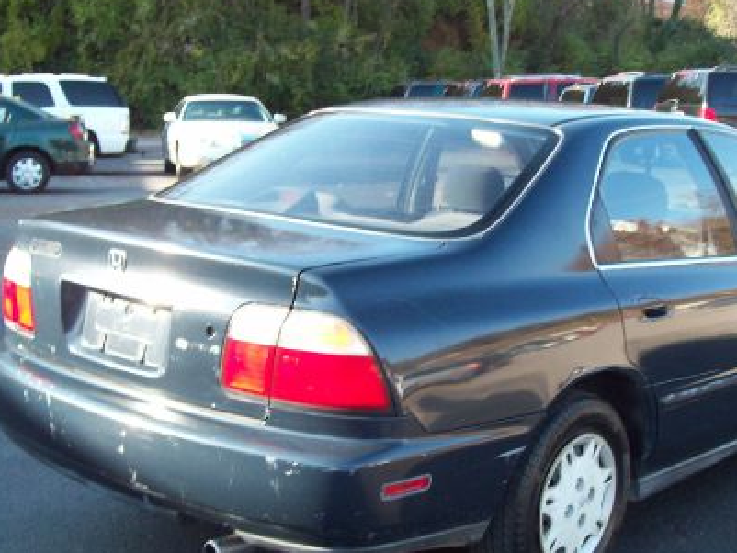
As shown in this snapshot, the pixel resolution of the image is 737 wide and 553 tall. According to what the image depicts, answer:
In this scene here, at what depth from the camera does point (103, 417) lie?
359cm

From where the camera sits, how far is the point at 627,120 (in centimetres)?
440

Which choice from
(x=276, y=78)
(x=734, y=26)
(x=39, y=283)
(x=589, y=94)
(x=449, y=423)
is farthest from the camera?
(x=734, y=26)

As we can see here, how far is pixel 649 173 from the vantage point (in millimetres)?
4374

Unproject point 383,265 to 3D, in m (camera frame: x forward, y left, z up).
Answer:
(3.39, -0.04, 0.03)

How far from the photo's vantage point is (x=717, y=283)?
4377 mm

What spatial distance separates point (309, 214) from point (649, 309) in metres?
1.21

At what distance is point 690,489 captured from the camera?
4.95m

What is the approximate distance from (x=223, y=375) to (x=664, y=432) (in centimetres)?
168

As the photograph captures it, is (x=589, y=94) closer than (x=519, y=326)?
No

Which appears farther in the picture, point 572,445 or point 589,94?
point 589,94

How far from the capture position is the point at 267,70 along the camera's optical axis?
35716 millimetres

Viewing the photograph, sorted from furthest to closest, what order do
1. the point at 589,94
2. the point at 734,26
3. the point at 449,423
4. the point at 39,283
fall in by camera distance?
the point at 734,26, the point at 589,94, the point at 39,283, the point at 449,423

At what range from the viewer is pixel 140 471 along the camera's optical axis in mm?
3479

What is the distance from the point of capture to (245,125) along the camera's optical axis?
20369 millimetres

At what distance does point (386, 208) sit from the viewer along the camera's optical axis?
4.08 m

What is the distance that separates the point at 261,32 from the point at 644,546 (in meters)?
33.7

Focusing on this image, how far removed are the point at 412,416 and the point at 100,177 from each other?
19088mm

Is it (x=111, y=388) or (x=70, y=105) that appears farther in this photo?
(x=70, y=105)

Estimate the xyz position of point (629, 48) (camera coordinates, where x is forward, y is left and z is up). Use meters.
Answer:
(49.49, -10.91, 9.52)

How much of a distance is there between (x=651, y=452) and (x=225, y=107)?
1794cm

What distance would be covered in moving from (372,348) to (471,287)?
17.8 inches

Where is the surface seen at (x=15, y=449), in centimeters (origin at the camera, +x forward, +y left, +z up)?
(525, 153, -75)
